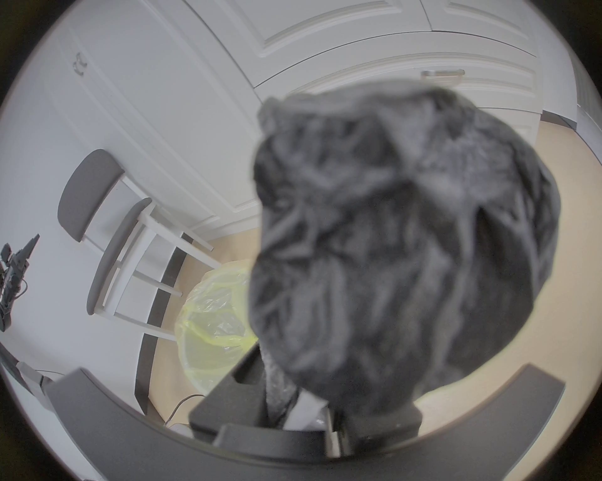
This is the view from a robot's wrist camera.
Input: which one closer to camera, pixel (183, 196) or pixel (208, 280)?
Output: The nearer one is pixel (208, 280).
Input: Pixel (183, 196) from pixel (231, 136), distance (centimetres)?
Output: approx 39.0 centimetres
Input: What's the distance from my viewpoint to pixel (231, 136) (centimetres)?
Output: It's about 37.1 centimetres away.
